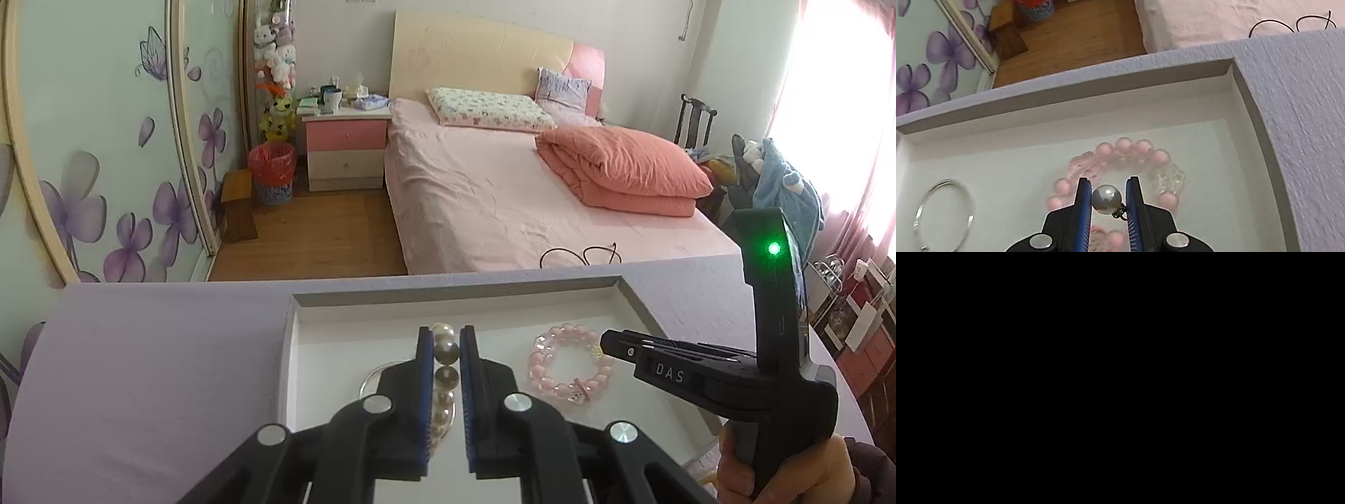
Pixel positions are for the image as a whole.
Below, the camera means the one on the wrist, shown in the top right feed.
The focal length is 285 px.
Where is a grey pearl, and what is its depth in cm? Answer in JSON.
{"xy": [1106, 199], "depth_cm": 11.7}
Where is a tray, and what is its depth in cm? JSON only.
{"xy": [1243, 110], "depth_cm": 16.9}
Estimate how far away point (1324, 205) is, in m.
0.133
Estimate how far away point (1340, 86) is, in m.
0.175
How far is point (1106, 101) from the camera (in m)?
0.208
